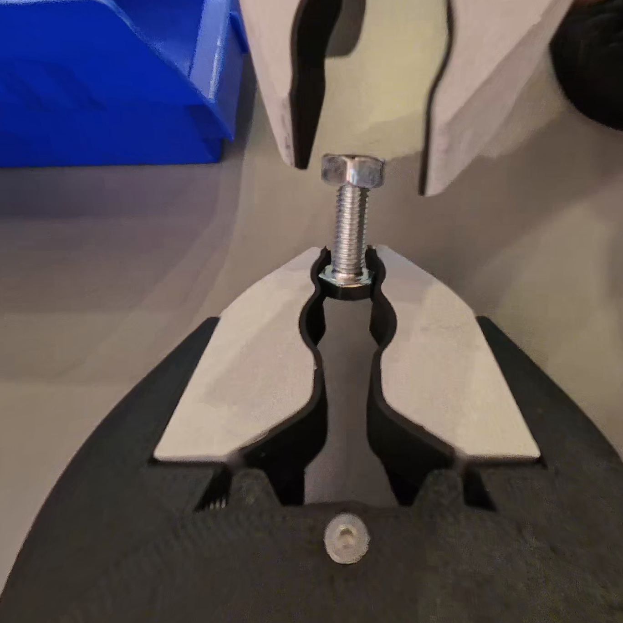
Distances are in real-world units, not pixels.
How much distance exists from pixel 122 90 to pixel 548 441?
196 millimetres

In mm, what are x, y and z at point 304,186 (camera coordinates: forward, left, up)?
(205, 2, 72)

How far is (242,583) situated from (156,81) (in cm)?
17.3

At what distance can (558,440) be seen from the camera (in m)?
0.063

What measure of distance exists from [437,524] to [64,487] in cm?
5.8

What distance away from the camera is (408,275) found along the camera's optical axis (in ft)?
0.347

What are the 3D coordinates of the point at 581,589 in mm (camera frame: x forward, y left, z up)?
(44, -33, -34)

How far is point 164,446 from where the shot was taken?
6.9 centimetres

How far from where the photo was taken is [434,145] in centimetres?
8.0

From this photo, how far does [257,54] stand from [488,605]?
0.385 feet

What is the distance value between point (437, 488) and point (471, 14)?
8.8cm

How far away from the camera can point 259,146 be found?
216 mm

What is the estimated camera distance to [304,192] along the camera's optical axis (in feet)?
0.669

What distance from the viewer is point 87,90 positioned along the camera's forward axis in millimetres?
162

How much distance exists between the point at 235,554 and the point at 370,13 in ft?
0.980

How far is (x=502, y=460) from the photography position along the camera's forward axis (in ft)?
0.202

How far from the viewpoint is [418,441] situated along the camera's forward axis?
66 mm

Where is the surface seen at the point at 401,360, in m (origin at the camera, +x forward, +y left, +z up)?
(0.080, -0.021, -0.010)
